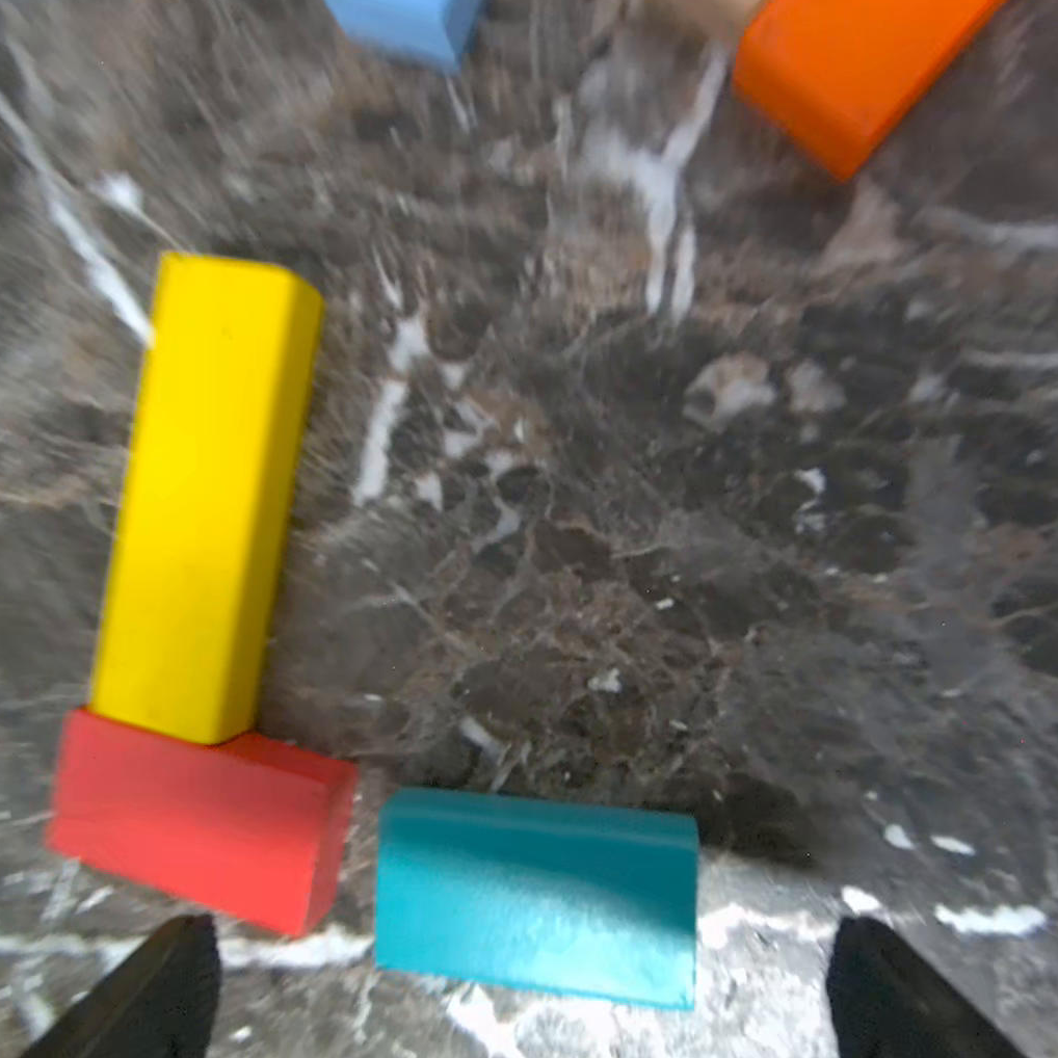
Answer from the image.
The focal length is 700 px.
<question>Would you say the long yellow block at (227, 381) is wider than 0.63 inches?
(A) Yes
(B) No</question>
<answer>(A) Yes</answer>
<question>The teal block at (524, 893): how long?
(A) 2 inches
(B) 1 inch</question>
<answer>(A) 2 inches</answer>
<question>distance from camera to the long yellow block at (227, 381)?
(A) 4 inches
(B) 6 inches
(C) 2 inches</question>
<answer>(B) 6 inches</answer>
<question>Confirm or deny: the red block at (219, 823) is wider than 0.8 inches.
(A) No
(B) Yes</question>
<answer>(B) Yes</answer>
